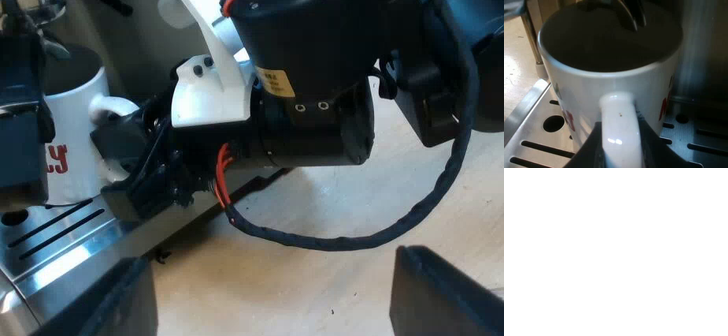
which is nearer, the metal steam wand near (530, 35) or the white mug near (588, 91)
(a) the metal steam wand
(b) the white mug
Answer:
(b) the white mug
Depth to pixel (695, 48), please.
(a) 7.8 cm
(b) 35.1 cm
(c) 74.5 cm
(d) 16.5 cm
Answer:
(d) 16.5 cm
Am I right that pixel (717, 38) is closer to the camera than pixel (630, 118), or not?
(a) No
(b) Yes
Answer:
(a) No
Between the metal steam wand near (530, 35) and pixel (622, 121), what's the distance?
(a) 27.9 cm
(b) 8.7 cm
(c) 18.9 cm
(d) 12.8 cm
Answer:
(d) 12.8 cm
